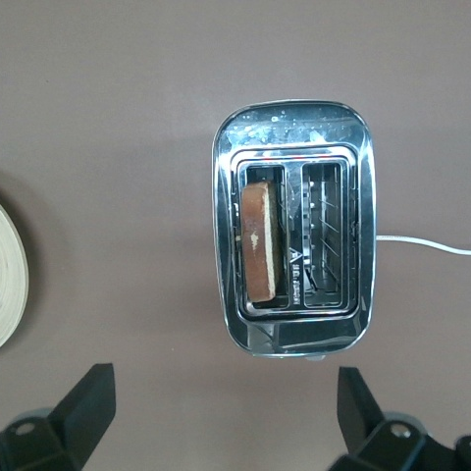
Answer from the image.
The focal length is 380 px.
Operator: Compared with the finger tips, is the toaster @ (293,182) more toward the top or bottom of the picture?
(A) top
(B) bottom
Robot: (A) top
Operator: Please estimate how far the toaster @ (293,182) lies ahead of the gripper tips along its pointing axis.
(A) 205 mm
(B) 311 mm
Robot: (A) 205 mm
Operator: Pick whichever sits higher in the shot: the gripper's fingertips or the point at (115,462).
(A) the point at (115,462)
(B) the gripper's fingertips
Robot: (B) the gripper's fingertips
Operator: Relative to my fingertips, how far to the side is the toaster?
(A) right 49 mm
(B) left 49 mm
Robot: (A) right 49 mm
